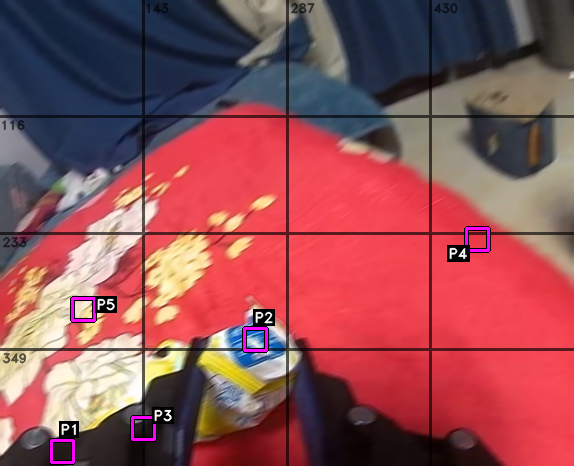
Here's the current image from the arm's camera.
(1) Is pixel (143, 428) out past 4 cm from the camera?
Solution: Yes
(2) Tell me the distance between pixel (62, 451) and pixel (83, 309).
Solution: 25.3 cm
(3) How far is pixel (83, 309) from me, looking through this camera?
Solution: 26.9 cm
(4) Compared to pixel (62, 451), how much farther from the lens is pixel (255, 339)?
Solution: 5.8 cm
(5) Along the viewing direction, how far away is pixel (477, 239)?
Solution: 16.4 cm
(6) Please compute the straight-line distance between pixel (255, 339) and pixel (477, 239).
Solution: 12.9 cm
